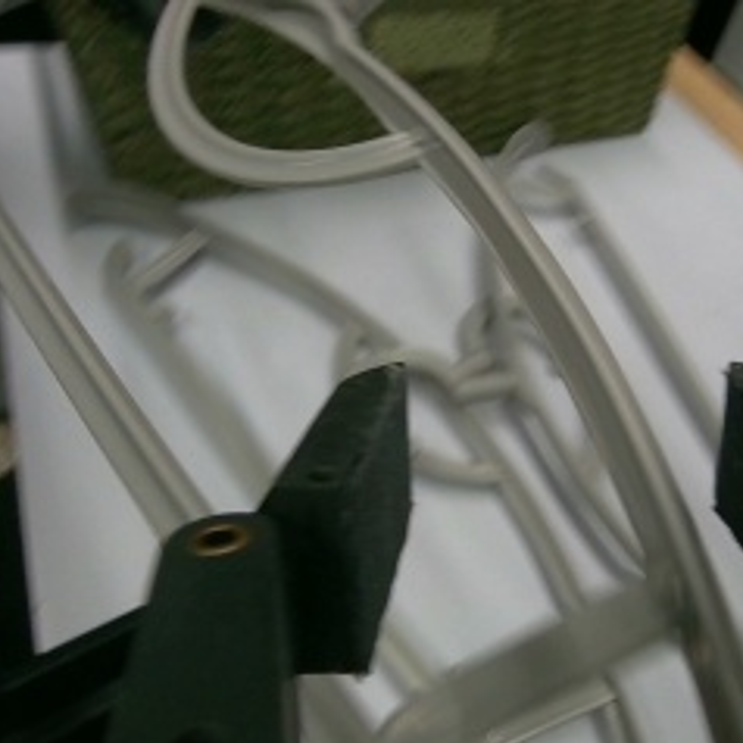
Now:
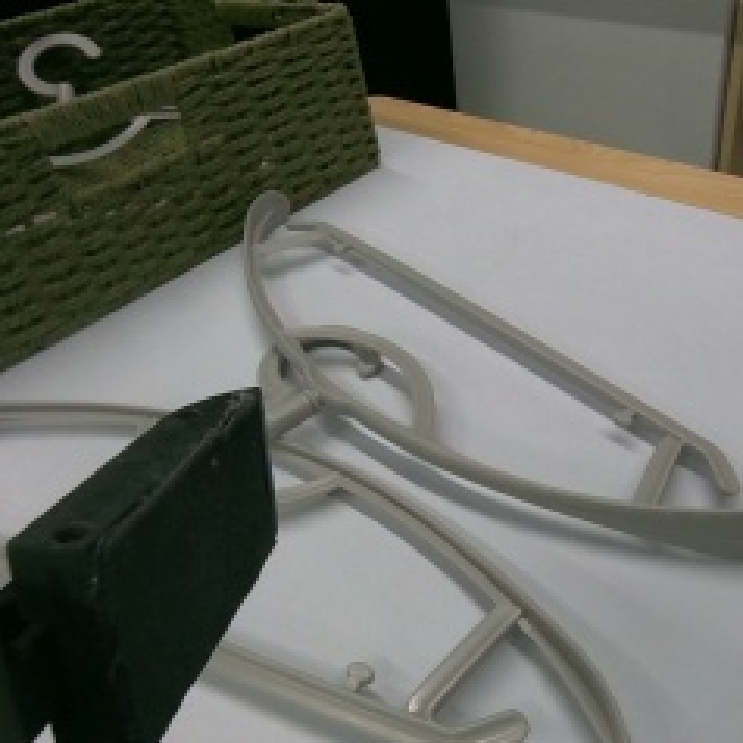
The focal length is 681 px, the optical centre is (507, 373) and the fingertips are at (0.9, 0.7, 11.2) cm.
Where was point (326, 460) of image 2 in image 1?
[496, 448]
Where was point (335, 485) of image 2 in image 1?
[496, 478]
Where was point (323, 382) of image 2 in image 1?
[518, 363]
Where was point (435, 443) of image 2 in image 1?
[596, 486]
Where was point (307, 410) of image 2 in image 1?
[497, 390]
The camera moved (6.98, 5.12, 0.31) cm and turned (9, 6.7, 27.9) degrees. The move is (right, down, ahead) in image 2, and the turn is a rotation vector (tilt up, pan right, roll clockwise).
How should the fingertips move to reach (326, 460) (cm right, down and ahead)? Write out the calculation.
In image 1: (496, 448)
Lens distortion: small
With the camera's turn undone = (496, 448) rotated by (-9, -6.7, -27.9) degrees = (481, 571)
Parallax in x = 481 - 326 = 155 px
Pixels from centre = 481 - 507 = -26 px
Depth = (focal length * move right - pixels from centre * move ahead) / parallax = (681 * 6.98 - (-26) * 0.31) / 155 = (4753.38 - (-8.06)) / 155 = 4761.44 / 155 = 30.7 cm
Right of the camera = (x - centre x) * depth / focal length = (326 - 507) * 30.7 / 681 = -8.2 cm
Down from the camera = (y - centre y) * depth / focal length = (460 - 373) * 30.7 / 681 = 3.9 cm
From the fingertips = (right, down, depth) - fingertips = (-8.2, 3.9, 30.7) - (0.9, 0.7, 11.2) = (-9.1, 3.2, 19.5) cm
Between the fingers? no
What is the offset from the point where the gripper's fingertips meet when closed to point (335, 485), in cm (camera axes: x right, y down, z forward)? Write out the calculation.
In image 1: (496, 478)
Lens distortion: small
With the camera's turn undone = (496, 478) rotated by (-9, -6.7, -27.9) degrees = (496, 600)
Parallax in x = 496 - 335 = 161 px
Pixels from centre = 496 - 507 = -11 px
Depth = (focal length * move right - pixels from centre * move ahead) / parallax = (681 * 6.98 - (-11) * 0.31) / 161 = (4753.38 - (-3.41)) / 161 = 4756.79 / 161 = 29.5 cm
Right of the camera = (x - centre x) * depth / focal length = (335 - 507) * 29.5 / 681 = -7.5 cm
Down from the camera = (y - centre y) * depth / focal length = (485 - 373) * 29.5 / 681 = 4.9 cm
From the fingertips = (right, down, depth) - fingertips = (-7.5, 4.9, 29.5) - (0.9, 0.7, 11.2) = (-8.4, 4.2, 18.3) cm
Between the fingers? no
